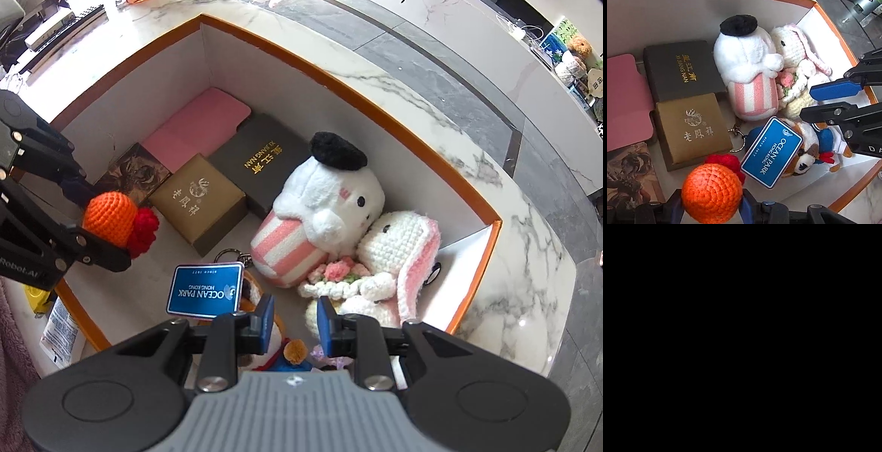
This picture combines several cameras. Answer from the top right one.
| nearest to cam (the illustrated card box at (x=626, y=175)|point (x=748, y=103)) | illustrated card box at (x=626, y=175) |
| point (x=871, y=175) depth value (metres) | 0.171 |
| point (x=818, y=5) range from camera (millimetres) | 253 |
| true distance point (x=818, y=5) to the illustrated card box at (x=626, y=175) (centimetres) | 29.8 |
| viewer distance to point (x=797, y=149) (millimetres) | 200 |
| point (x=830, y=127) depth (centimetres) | 24.6 |
